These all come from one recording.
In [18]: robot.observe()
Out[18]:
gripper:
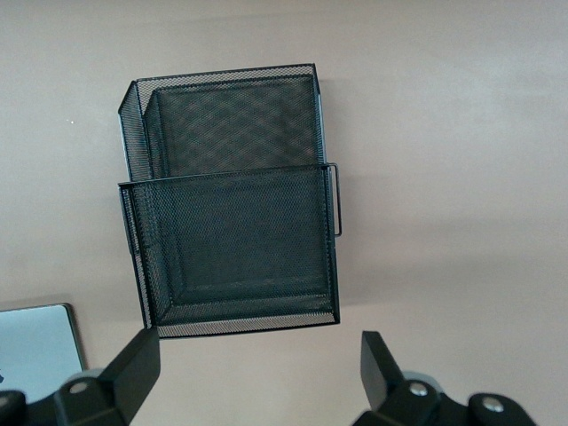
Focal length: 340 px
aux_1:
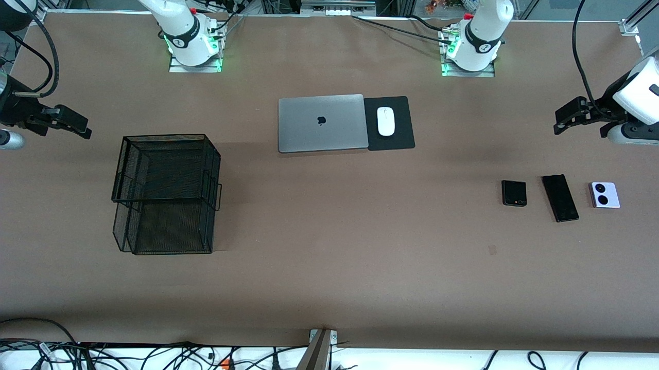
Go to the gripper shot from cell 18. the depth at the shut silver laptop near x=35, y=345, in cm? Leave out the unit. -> 58.9
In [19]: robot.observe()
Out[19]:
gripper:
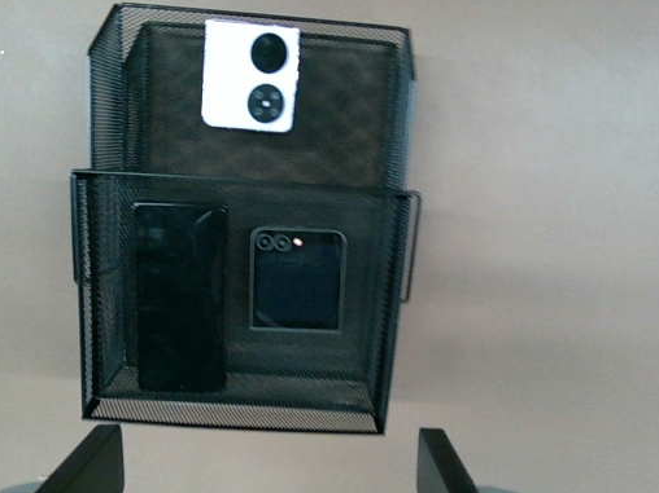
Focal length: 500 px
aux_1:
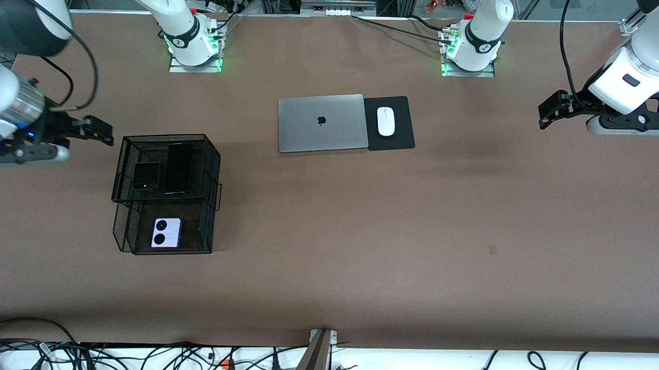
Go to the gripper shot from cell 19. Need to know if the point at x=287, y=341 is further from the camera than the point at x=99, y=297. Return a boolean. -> true
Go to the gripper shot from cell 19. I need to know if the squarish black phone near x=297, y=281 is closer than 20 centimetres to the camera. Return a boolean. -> false
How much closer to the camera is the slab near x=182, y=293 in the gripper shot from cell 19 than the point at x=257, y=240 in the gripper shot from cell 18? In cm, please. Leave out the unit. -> 16.7
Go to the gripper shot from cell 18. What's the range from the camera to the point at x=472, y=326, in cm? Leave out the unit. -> 58.8
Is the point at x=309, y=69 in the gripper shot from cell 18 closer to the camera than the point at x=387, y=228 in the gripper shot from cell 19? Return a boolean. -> false
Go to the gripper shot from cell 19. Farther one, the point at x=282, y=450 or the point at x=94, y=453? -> point at x=282, y=450
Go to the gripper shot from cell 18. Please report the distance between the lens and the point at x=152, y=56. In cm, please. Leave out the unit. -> 51.8
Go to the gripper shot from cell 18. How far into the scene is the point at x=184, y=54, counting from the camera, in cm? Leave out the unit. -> 51.8
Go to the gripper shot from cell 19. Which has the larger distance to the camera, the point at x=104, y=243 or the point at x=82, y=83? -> point at x=82, y=83
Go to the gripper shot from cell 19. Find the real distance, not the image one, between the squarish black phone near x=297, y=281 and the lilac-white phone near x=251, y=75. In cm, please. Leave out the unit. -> 17.4
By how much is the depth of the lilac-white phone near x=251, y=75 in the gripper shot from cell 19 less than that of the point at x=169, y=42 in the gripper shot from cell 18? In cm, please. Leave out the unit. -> 10.1
